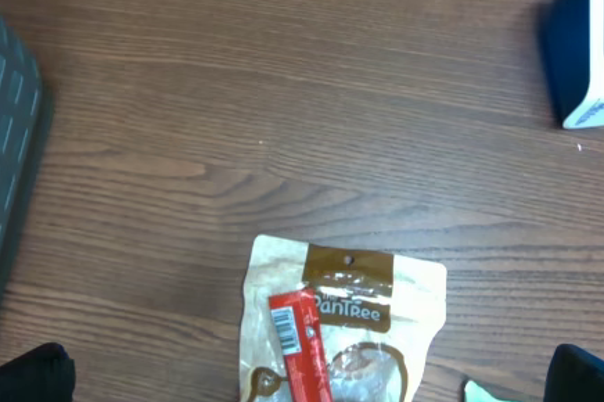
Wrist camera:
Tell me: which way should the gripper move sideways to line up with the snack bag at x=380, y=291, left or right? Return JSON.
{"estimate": "right"}
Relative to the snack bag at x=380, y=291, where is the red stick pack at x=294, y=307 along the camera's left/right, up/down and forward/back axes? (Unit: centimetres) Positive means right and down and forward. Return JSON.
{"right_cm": -6.5, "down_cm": 0.8, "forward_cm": -1.6}
